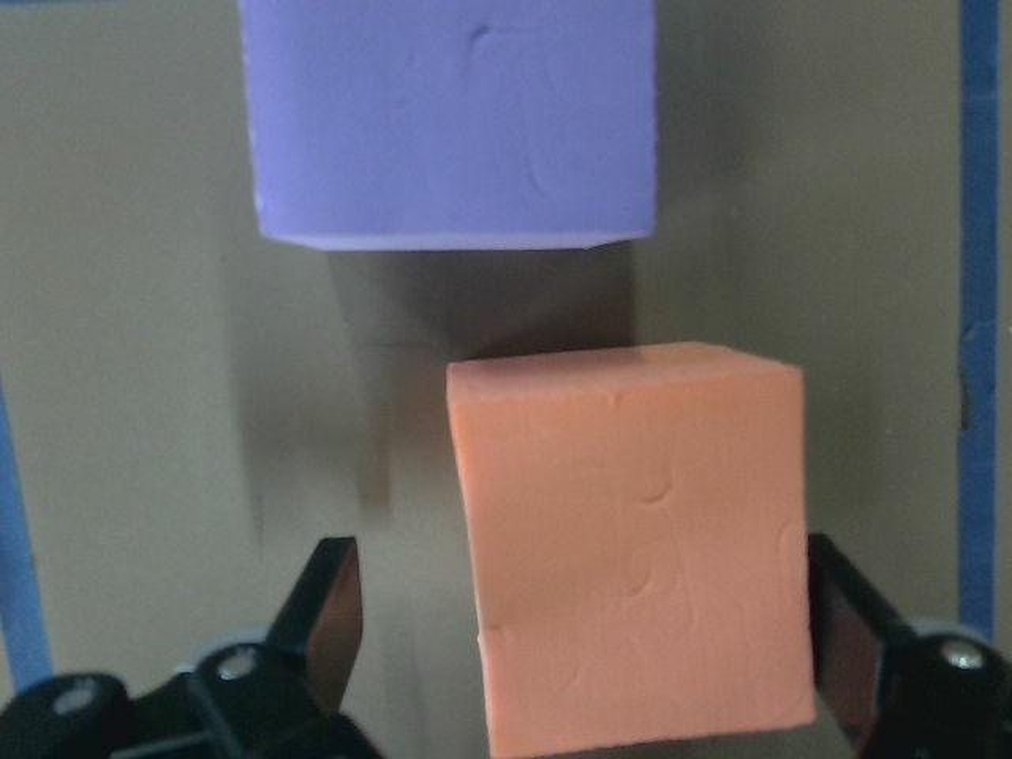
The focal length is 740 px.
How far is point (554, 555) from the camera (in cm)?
12.5
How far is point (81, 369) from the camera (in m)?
0.18
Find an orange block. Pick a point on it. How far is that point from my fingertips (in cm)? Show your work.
Where the fingertips would meet: pixel (572, 556), depth ≈ 15.9 cm
Orange block: pixel (634, 478), depth ≈ 12.4 cm
Ahead = object depth − fingertip depth = 12.4 − 15.9 = -3.5 cm
Right of the fingertips ≈ 0.8 cm
Down from the fingertips ≈ -2.2 cm
Straight-line distance = √(ahead² + right² + down²) = √((-3.5)² + 0.8² + (-2.2)²) = 4.2 cm
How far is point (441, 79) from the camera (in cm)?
11.4
